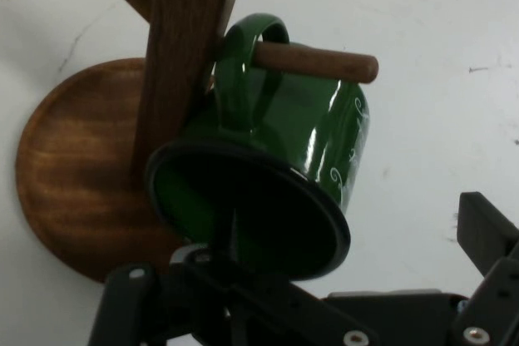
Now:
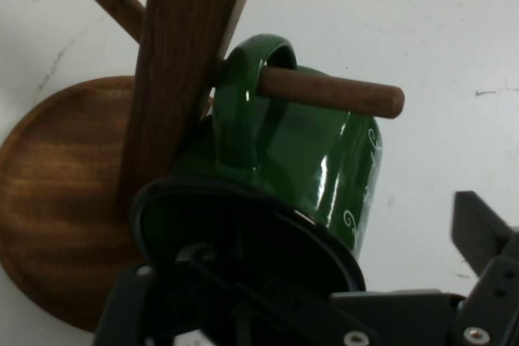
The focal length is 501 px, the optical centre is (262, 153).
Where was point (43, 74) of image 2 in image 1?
[62, 57]
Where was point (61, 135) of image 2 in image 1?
[81, 112]
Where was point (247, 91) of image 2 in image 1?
[243, 63]
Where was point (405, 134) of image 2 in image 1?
[400, 110]
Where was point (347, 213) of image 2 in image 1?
[333, 170]
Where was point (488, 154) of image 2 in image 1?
[480, 128]
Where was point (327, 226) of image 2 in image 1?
[316, 181]
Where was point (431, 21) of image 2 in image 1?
[426, 1]
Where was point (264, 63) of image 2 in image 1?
[259, 39]
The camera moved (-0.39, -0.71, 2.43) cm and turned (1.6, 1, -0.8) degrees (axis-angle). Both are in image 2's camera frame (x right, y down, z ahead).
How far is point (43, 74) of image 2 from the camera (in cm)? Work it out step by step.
Same point in image 1: (62, 57)
Lens distortion: small
Corrected for the turn = (62, 57) rotated by (-1.6, -1, 0.8) degrees = (54, 68)
Disparity in x = 54 − 43 = 11 px
Pixels from centre = 54 − 262 = -208 px
Depth = (focal length × move right − pixels from centre × move ahead) ÷ disparity = (501 × (-0.39) − (-208) × 2.43) ÷ 11 = (-195.39 − (-505.44)) ÷ 11 = 310.05 ÷ 11 = 28.2 cm
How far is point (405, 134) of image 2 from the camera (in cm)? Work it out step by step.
Same point in image 1: (400, 110)
Lens distortion: small
Corrected for the turn = (400, 110) rotated by (-1.6, -1, 0.8) degrees = (391, 126)
Disparity in x = 391 − 405 = -14 px
Pixels from centre = 391 − 262 = 129 px
Depth = (focal length × move right − pixels from centre × move ahead) ÷ disparity = (501 × (-0.39) − 129 × 2.43) ÷ (-14) = (-195.39 − 313.47) ÷ (-14) = -508.86 ÷ (-14) = 36.3 cm
